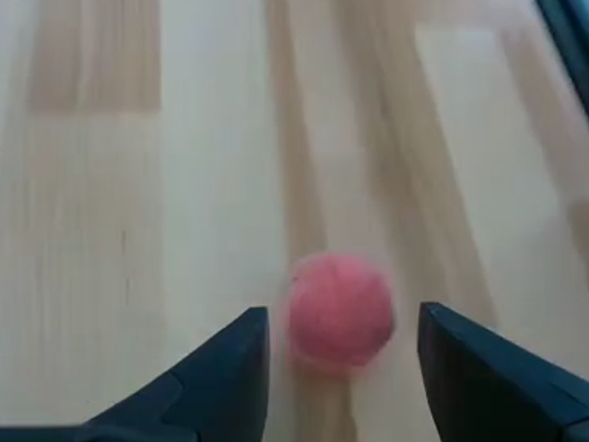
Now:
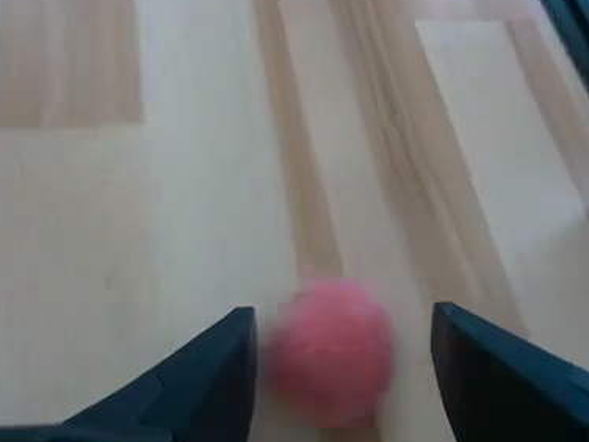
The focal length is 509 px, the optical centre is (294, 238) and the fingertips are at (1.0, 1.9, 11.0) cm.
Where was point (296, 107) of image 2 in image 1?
[297, 104]
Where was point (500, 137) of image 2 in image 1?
[486, 137]
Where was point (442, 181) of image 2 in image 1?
[428, 177]
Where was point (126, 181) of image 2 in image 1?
[141, 163]
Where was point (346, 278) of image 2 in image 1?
[338, 254]
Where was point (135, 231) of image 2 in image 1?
[148, 209]
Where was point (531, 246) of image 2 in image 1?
[509, 240]
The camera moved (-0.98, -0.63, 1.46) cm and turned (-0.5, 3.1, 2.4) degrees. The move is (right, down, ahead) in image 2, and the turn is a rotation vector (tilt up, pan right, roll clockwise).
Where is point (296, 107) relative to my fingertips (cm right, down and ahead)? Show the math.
Match in image 1: (297, 104)
Lens distortion: small
Without the rotation = (297, 104) rotated by (0.5, -3.1, -2.4) degrees = (264, 100)
Disparity in x = 264 − 296 = -32 px
Pixels from centre = 264 − 294 = -30 px
Depth = (focal length × move right − pixels from centre × move ahead) / disparity = (509 × (-0.98) − (-30) × 1.46) / (-32) = (-498.82 − (-43.8)) / (-32) = -455.02 / (-32) = 14.2 cm
Right of the camera = (x − centre x) × depth / focal length = (296 − 294) × 14.2 / 509 = 0.1 cm
Down from the camera = (y − centre y) × depth / focal length = (107 − 238) × 14.2 / 509 = -3.7 cm
From the fingertips = (right, down, depth) − fingertips = (0.1, -3.7, 14.2) − (1.0, 1.9, 11.0) = (-0.9, -5.6, 3.2) cm
Between the fingers? no
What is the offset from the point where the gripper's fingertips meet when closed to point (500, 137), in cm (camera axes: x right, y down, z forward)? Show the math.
Match in image 1: (486, 137)
Lens distortion: small
Without the rotation = (486, 137) rotated by (0.5, -3.1, -2.4) degrees = (451, 127)
Disparity in x = 451 − 500 = -49 px
Pixels from centre = 451 − 294 = 157 px
Depth = (focal length × move right − pixels from centre × move ahead) / disparity = (509 × (-0.98) − 157 × 1.46) / (-49) = (-498.82 − 229.22) / (-49) = -728.04 / (-49) = 14.9 cm
Right of the camera = (x − centre x) × depth / focal length = (500 − 294) × 14.9 / 509 = 6.0 cm
Down from the camera = (y − centre y) × depth / focal length = (137 − 238) × 14.9 / 509 = -3.0 cm
From the fingertips = (right, down, depth) − fingertips = (6.0, -3.0, 14.9) − (1.0, 1.9, 11.0) = (5.0, -4.9, 3.9) cm
Between the fingers? no
